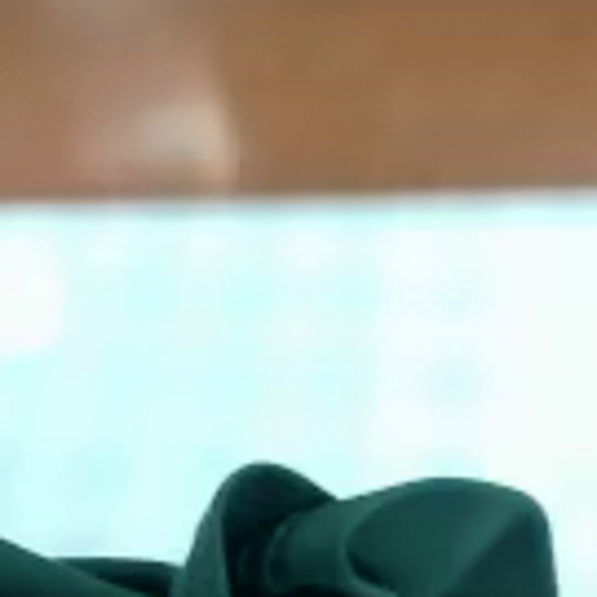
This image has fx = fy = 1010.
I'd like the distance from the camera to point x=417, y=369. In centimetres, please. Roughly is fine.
69
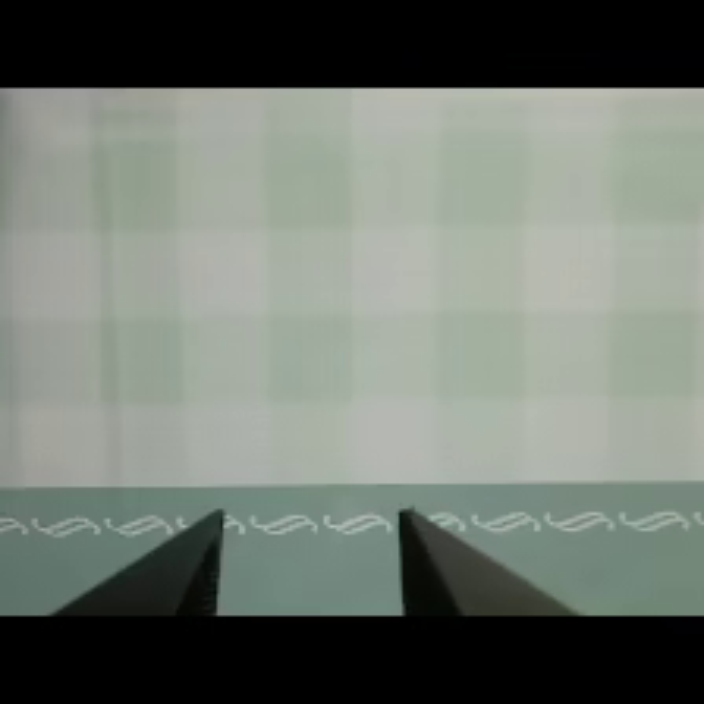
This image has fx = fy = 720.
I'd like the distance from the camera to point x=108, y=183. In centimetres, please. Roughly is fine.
34
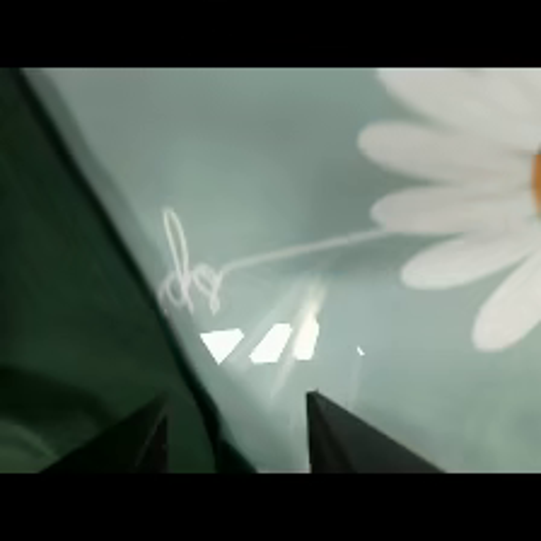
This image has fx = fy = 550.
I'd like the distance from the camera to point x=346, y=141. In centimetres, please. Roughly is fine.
16
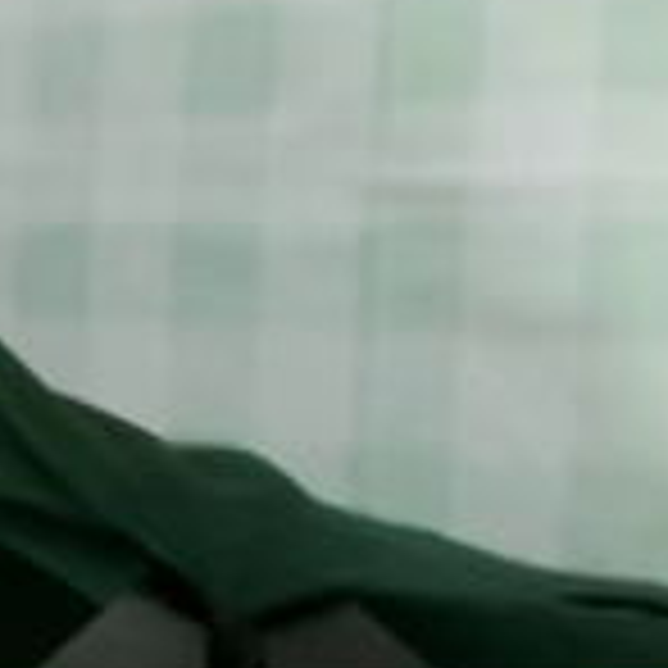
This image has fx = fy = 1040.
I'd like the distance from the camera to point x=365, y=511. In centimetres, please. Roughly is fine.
39
